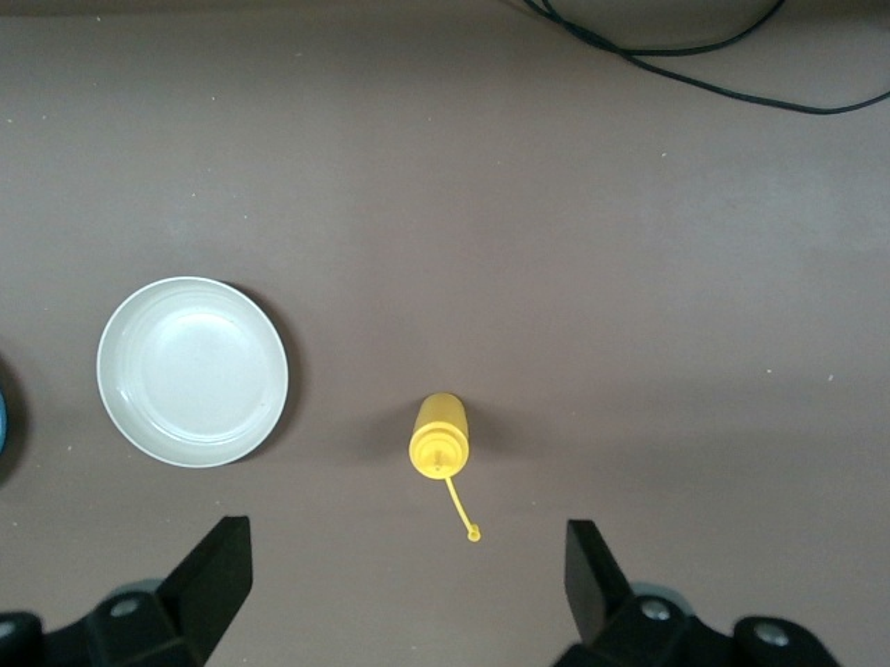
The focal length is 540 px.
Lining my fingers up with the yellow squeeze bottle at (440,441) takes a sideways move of 0.7 centimeters right.
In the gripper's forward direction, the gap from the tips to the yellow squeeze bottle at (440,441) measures 25.9 centimeters.
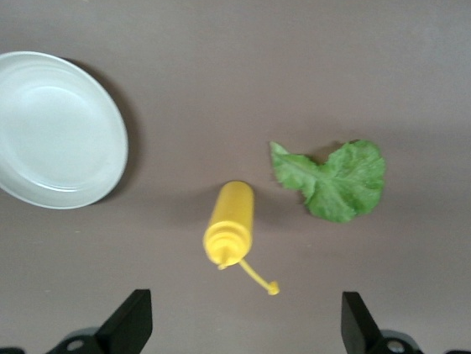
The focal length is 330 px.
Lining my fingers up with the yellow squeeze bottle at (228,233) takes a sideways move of 2.9 centimeters left.
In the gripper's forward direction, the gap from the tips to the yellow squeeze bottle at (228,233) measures 15.6 centimeters.
